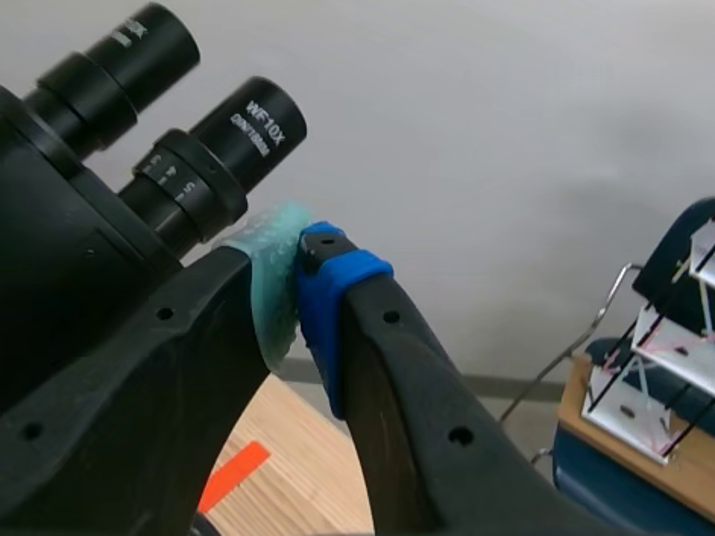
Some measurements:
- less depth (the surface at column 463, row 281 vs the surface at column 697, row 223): The surface at column 697, row 223
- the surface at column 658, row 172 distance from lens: 1190mm
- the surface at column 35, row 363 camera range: 149mm
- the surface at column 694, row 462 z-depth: 1037mm
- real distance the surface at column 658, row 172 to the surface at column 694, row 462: 551mm
